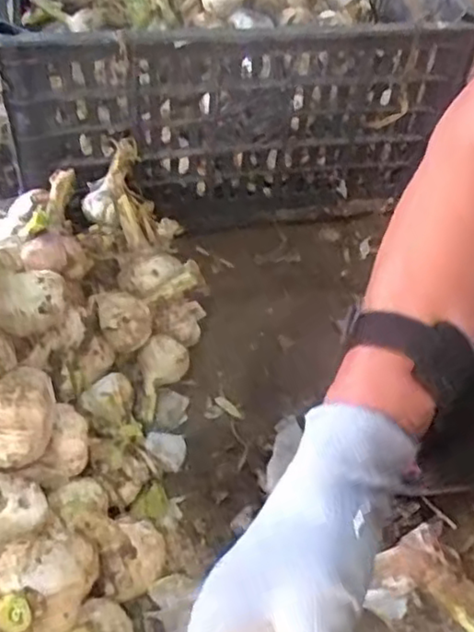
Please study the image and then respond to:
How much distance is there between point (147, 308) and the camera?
0.537m

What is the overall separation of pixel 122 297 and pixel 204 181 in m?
0.176

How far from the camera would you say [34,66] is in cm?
50.7

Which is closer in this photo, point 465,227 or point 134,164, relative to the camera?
point 465,227

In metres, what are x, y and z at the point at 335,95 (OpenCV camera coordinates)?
(0.093, -0.208, 0.604)

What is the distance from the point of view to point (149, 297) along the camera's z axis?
0.538 m

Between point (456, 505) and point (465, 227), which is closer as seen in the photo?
point (465, 227)

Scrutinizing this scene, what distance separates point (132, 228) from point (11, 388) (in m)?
0.190

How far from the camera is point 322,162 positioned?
2.188ft

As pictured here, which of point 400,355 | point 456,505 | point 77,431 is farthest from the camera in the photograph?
point 456,505

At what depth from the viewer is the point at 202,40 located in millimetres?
510

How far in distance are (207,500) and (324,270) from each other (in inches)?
10.80

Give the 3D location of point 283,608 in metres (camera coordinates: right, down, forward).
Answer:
(0.018, 0.114, 0.267)

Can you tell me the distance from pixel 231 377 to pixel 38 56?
0.302 m

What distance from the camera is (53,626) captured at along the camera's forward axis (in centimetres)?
37.5

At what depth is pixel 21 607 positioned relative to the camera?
0.329m

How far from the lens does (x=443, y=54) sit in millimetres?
581

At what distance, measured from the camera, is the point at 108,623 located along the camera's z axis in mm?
429

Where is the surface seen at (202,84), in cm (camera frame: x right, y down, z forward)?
(-3.1, -20.2, 56.2)

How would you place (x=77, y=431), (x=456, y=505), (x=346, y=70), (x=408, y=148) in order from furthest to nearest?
(x=408, y=148) → (x=346, y=70) → (x=456, y=505) → (x=77, y=431)

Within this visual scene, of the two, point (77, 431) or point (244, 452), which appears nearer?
point (77, 431)

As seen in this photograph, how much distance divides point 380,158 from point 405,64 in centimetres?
12.1

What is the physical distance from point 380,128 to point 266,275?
0.187 meters
